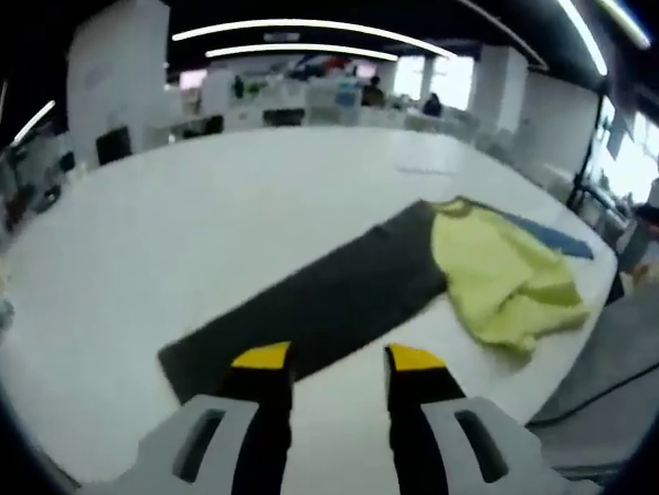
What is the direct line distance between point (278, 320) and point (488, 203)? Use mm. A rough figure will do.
Approximately 534 mm.

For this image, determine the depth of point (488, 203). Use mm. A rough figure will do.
Looks like 470 mm.

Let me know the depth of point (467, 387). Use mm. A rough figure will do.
I'd estimate 160 mm.

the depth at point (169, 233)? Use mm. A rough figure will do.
Close to 315 mm.

